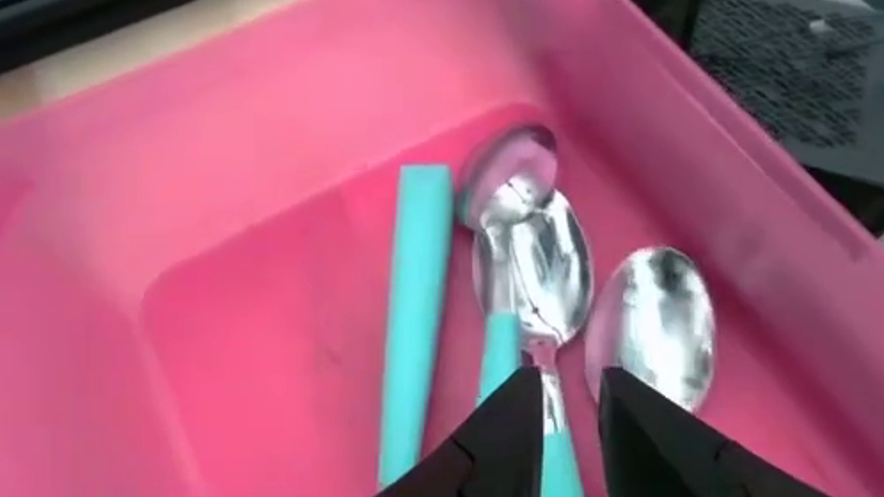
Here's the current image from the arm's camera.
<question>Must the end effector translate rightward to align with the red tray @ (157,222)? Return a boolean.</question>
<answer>false</answer>
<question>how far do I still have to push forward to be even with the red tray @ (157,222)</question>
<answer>9.0 cm or so.</answer>
